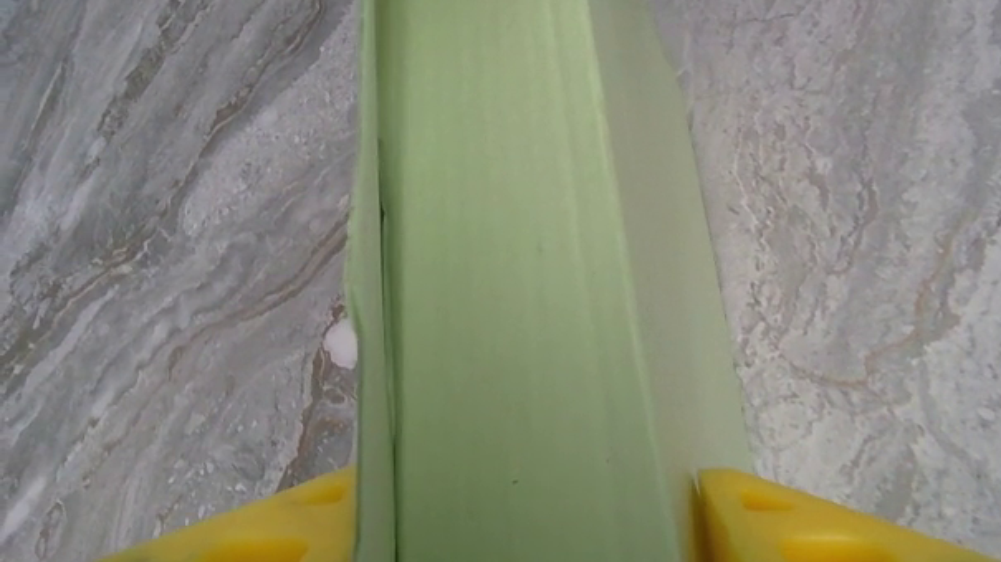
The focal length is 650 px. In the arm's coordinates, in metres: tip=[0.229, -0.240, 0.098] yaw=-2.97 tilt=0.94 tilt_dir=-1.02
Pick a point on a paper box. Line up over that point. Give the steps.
Paper box: at (530, 278)
Spot straight below the gripper: (546, 506)
Gap right in the image: about 0.009 m (as if seen from straight overhead; perspective puts the point's pixel left of the landing spot)
Gap up in the image: about 0.026 m
Image right, in the arm's axes = (cos(yaw), sin(yaw)) = (cos(-2.97), sin(-2.97)) = (-0.985, -0.171)
Image up, in the arm's axes = (-sin(yaw), cos(yaw)) = (0.171, -0.985)
Move = gap right * image right + gap up * image up = 0.009 * (-0.985, -0.171) + 0.026 * (0.171, -0.985) = (-0.004, -0.027) m
New position = tip + move = (0.229, -0.240) + (-0.004, -0.027) = (0.225, -0.267) m
Distance to move = sqrt((-0.004)^2 + (-0.027)^2) = 0.027 m
Lined up before moving (within 0.02 m)? 0.027 >= 0.02, so no
